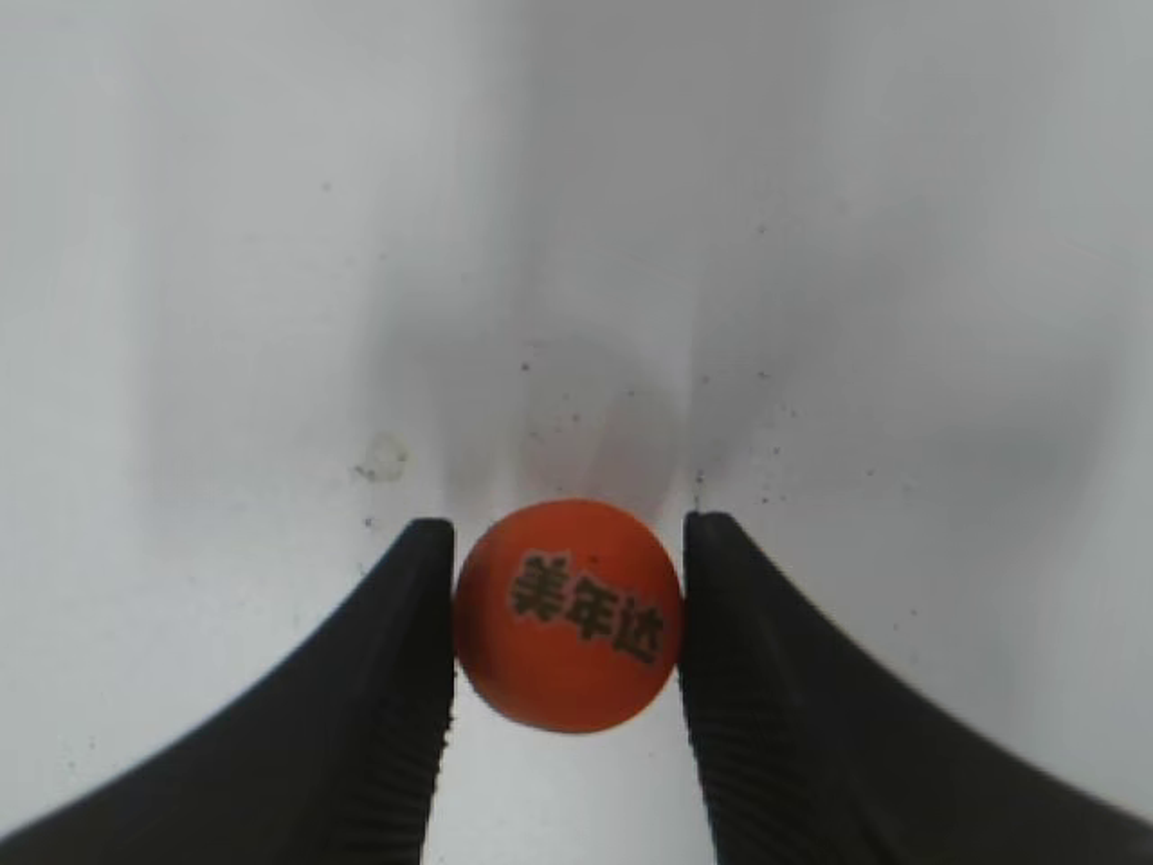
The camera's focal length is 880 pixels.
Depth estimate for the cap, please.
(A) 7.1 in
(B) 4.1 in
B
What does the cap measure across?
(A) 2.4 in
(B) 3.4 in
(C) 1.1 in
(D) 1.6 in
C
